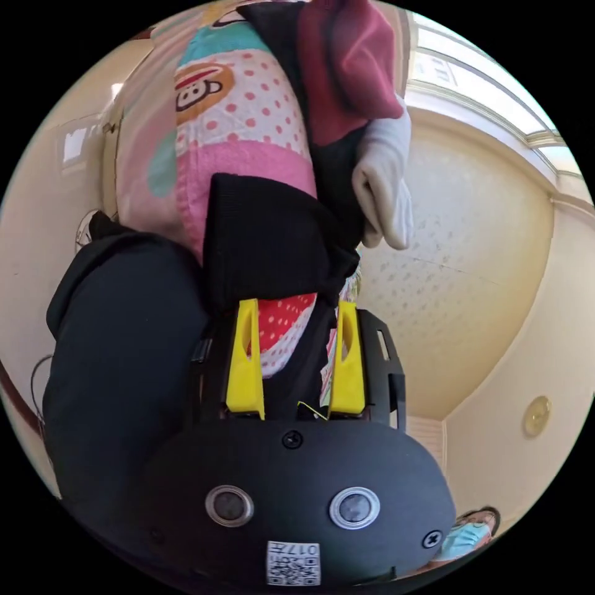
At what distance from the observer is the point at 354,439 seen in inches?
1.77

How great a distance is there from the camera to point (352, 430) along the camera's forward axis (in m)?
0.048

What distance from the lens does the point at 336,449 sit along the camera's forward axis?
0.043 meters

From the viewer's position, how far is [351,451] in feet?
0.136

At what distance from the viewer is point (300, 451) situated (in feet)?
0.139

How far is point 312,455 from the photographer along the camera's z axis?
0.135 feet

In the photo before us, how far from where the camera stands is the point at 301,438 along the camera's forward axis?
0.153 ft

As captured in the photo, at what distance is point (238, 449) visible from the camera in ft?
0.137

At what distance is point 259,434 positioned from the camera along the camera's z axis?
4.6 centimetres
